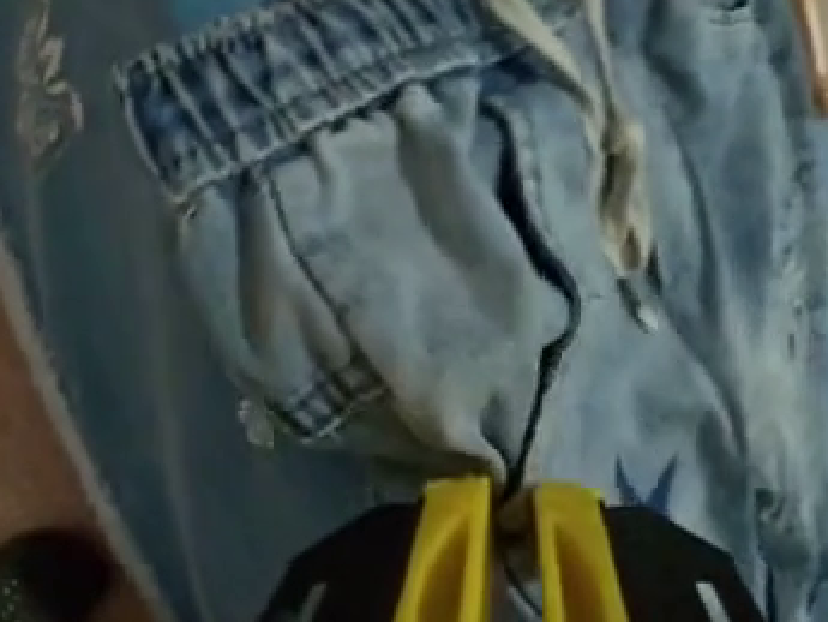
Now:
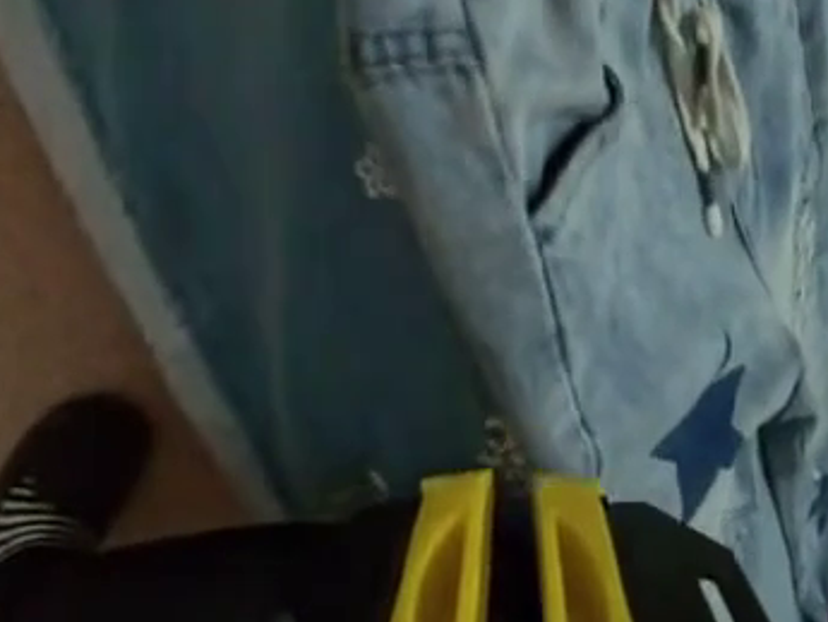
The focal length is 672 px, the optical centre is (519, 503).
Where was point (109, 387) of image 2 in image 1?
[66, 524]
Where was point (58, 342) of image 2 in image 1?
[20, 473]
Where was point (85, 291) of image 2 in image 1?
[49, 425]
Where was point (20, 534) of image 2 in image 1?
out of view
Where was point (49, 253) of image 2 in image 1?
[16, 384]
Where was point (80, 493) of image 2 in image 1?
out of view
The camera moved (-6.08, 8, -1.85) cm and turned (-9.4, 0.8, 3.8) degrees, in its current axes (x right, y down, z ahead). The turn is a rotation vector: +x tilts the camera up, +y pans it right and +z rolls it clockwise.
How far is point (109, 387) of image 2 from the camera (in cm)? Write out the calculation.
Same point in image 1: (66, 524)
Lens distortion: too large to triangulate
Depth ≈ 68.4 cm
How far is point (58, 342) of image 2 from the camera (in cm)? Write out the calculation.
Same point in image 1: (20, 473)
Lens distortion: too large to triangulate
Depth ≈ 62.5 cm
